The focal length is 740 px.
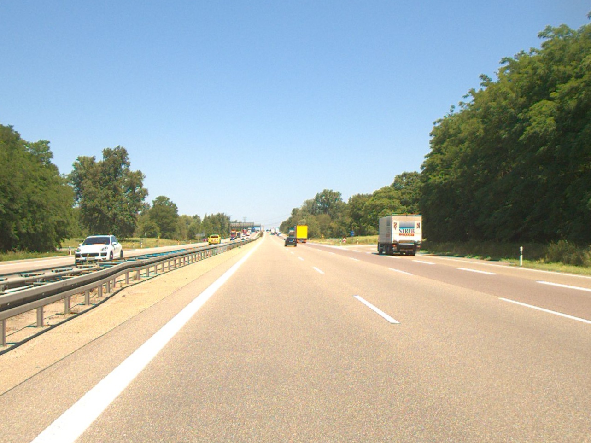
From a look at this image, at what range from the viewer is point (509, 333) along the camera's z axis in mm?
12186

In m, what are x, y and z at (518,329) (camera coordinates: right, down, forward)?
(3.75, 1.74, 12.53)

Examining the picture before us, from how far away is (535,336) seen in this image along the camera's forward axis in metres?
11.8

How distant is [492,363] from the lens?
30.4ft

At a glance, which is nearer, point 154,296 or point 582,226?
point 154,296

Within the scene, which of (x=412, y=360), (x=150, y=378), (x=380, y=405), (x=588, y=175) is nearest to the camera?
(x=380, y=405)

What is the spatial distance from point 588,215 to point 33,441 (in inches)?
1990

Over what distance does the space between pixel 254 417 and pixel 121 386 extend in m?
1.90

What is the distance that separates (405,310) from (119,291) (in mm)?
8623

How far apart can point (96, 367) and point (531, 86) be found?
184 feet

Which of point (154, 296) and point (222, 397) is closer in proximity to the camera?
point (222, 397)

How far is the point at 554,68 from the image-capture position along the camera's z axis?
5445 centimetres

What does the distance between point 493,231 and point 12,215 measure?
4945 centimetres

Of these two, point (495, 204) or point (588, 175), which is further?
point (495, 204)

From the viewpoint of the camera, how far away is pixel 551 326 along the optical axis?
1316 centimetres

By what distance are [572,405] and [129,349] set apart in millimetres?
5627

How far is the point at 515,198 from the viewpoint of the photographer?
61.0 m

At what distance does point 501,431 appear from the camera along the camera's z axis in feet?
19.5

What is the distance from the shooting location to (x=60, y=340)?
34.8 feet

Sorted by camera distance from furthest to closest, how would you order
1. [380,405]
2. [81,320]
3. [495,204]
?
[495,204]
[81,320]
[380,405]

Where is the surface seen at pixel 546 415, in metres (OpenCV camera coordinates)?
(2.20, 1.62, 6.53)

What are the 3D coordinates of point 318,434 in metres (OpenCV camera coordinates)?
(0.17, 1.57, 5.74)

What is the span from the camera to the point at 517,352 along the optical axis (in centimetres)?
1016
